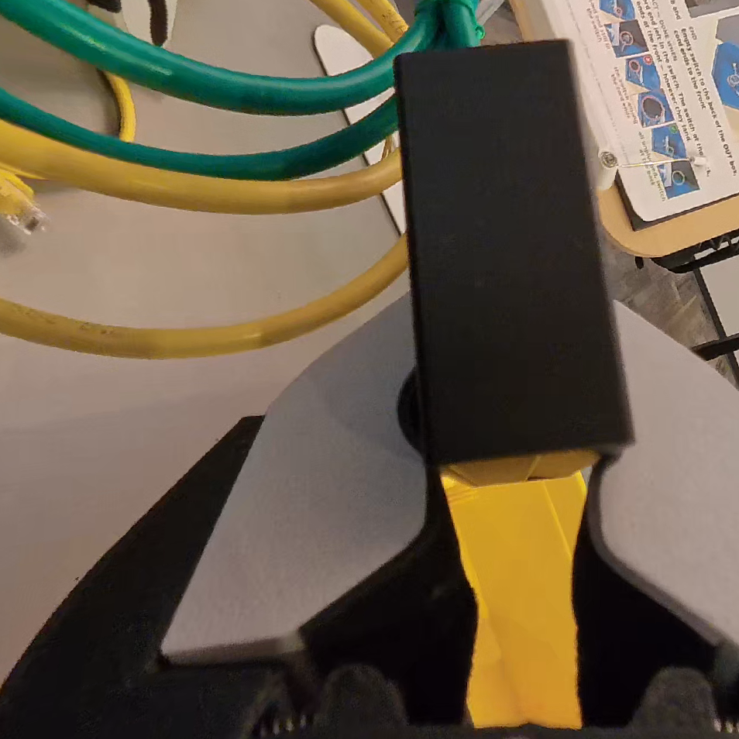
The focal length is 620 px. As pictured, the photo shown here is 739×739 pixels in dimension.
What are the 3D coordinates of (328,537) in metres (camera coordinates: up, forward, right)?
(-0.019, 0.077, -0.003)

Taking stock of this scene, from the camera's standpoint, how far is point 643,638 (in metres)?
0.07

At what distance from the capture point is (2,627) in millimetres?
267

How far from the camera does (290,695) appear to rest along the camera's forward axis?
0.07 metres

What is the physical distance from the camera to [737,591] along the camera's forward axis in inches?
2.41

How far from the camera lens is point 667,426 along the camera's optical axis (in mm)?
83

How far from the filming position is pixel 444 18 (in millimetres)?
122

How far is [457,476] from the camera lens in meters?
0.08

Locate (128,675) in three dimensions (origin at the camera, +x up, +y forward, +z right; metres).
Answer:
(-0.029, 0.067, -0.021)

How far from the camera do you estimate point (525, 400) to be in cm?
6.8

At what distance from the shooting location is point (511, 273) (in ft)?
0.23
